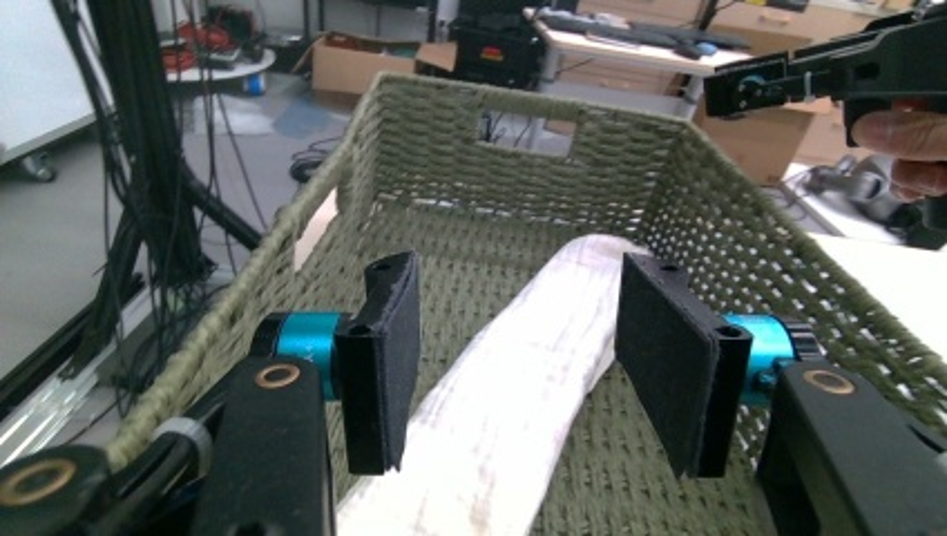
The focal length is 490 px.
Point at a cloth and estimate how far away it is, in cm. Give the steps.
Location: (492, 420)
Endpoints: (456, 363), (560, 447)
Apparent span = sqrt((560 - 456)**2 + (447 - 363)**2) = 134 px
Actual span ~ 7.1 cm
Depth = focal length * actual span / apparent span = 490 * 7.1 / 134 = 26.0 cm
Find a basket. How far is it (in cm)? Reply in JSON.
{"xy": [447, 195], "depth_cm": 44.6}
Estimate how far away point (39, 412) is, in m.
0.872
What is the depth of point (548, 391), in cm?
26.0
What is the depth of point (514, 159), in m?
0.425
